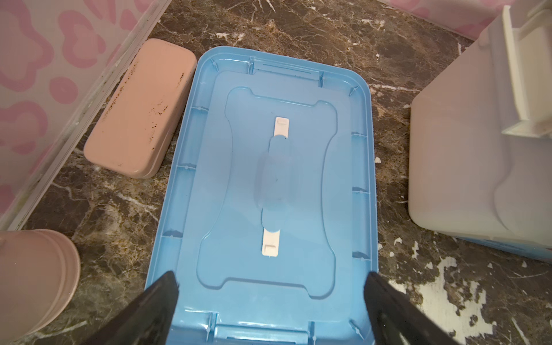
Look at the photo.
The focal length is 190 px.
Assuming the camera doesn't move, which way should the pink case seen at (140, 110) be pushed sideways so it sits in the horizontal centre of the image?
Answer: Right
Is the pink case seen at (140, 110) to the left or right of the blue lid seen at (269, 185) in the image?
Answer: Left
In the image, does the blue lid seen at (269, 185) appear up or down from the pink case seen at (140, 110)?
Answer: Down
